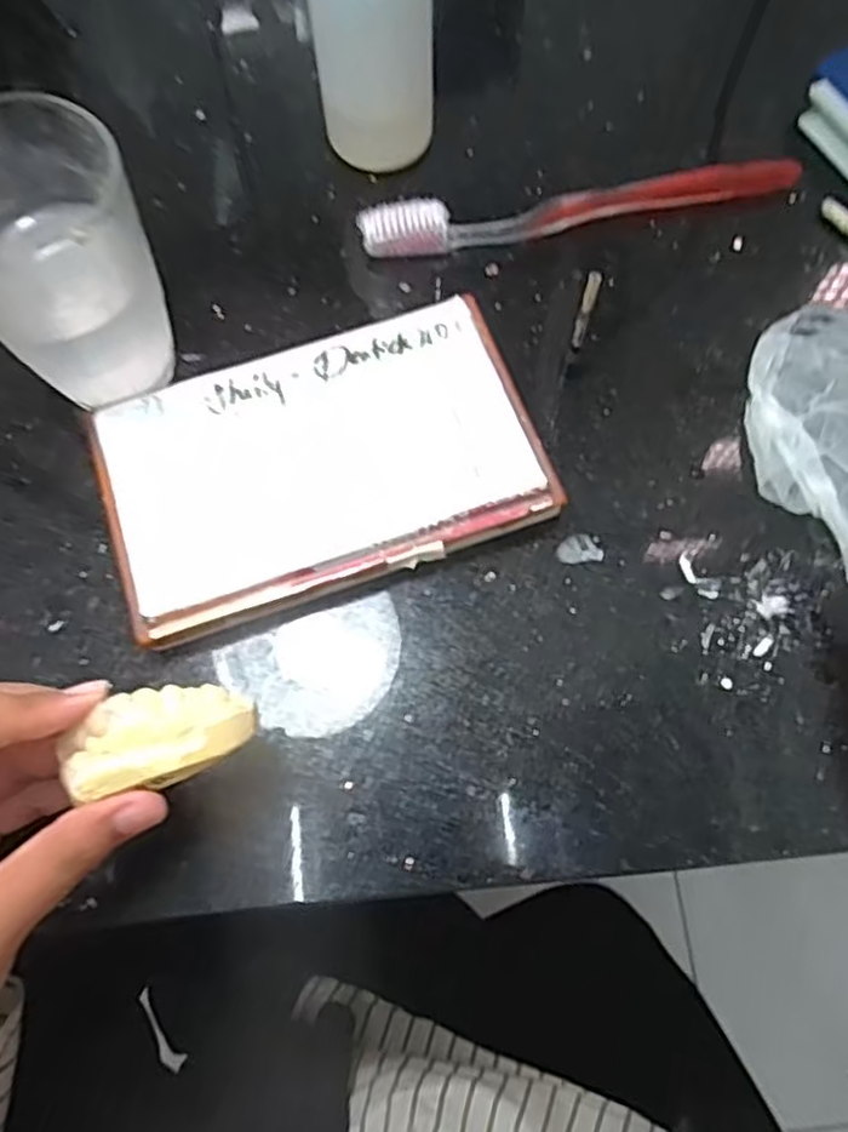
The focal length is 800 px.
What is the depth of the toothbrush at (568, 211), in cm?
34.1
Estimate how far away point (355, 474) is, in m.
0.279
